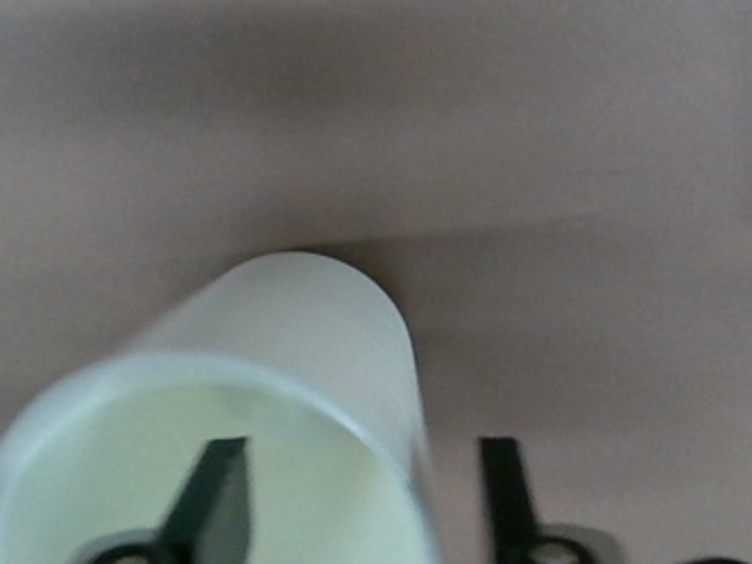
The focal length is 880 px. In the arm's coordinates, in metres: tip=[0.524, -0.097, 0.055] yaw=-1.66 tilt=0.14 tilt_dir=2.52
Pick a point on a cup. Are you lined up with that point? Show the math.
Cup: at (286, 356)
Going straight down, the gripper lands at: (388, 353)
Offset right in the image ~ -0.010 m
Offset up in the image ~ 0.030 m
Image right, in the arm's axes = (cos(yaw), sin(yaw)) = (cos(-1.66), sin(-1.66)) = (-0.089, -0.996)
Image up, in the arm's axes = (-sin(yaw), cos(yaw)) = (0.996, -0.089)
Move = offset right * image right + offset up * image up = -0.010 * (-0.089, -0.996) + 0.030 * (0.996, -0.089) = (0.031, 0.007) m
Goal = tip + move = (0.524, -0.097) + (0.031, 0.007) = (0.555, -0.090) m
Distance to move = sqrt(0.031**2 + 0.007**2) = 0.032 m
Lined up (within 0.02 m)? 0.032 >= 0.02, so no
